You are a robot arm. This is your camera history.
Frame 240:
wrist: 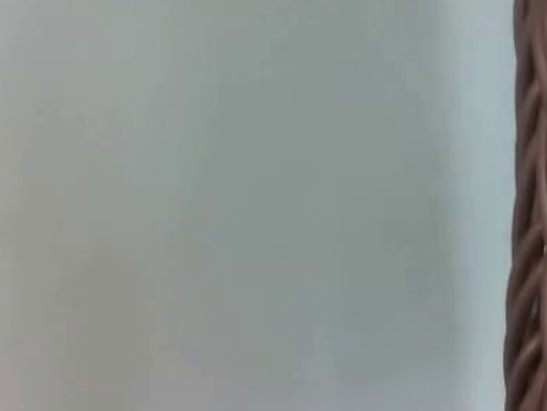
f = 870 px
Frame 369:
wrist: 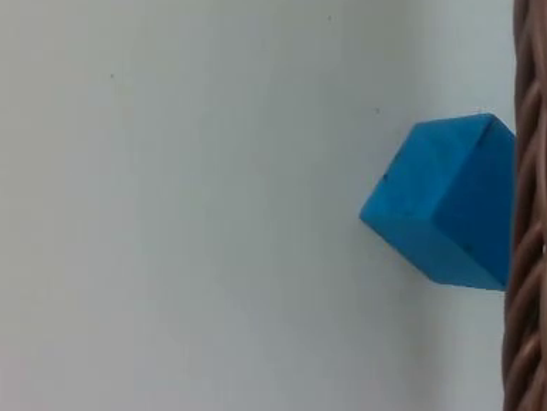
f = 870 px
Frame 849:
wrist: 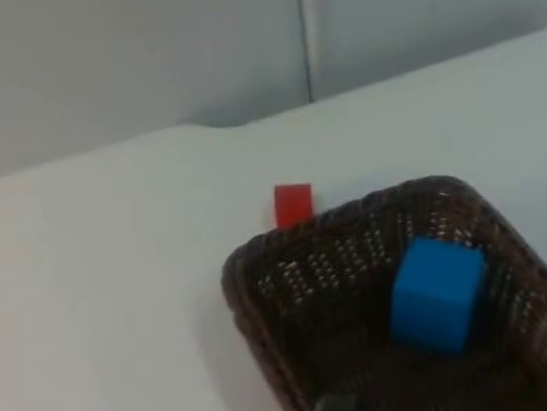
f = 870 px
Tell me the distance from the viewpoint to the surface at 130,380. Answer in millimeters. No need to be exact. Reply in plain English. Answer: It's roughly 596 mm from the lens.
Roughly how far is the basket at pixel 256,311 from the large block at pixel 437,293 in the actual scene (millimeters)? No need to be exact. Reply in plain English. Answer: They're about 113 mm apart.
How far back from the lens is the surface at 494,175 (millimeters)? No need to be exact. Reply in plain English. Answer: Around 712 mm.
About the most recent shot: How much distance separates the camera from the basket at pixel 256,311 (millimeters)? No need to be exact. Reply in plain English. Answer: About 539 mm from the camera.
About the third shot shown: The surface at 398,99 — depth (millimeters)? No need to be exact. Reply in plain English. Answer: I'd say 803 mm.
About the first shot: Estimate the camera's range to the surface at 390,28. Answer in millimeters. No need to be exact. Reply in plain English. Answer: Approximately 314 mm.
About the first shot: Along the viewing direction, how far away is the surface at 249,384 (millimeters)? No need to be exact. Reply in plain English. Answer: 270 mm from the camera.
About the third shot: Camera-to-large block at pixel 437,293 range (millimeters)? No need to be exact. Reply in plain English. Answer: It's 539 mm away.
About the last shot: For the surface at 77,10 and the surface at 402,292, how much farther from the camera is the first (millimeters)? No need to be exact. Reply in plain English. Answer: It's 151 mm farther away.
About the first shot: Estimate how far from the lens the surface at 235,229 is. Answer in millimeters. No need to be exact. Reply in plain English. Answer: 268 mm or so.
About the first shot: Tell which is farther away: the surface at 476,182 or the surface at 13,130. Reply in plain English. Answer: The surface at 476,182 lies farther out.
